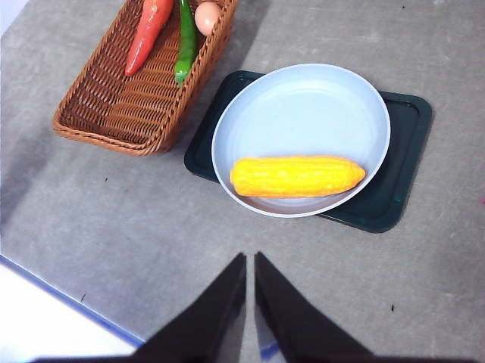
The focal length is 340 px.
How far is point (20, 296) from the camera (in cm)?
44.3
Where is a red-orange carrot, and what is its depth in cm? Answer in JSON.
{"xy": [148, 34], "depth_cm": 51.5}
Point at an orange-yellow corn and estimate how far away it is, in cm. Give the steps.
Pixel: (297, 176)
Edges: (230, 179), (365, 174)
Size in pixels = sqrt((365 - 230)**2 + (179 - 174)**2) = 135 px
True size ~ 13.6 cm
Distance from the camera = focal length * true size / size in pixels = 340 * 13.6 / 135 = 34.3 cm
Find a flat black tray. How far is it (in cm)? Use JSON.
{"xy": [402, 113], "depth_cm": 38.1}
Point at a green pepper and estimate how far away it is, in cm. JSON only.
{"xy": [183, 45], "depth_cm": 48.5}
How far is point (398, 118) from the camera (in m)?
0.379
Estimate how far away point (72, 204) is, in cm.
48.1
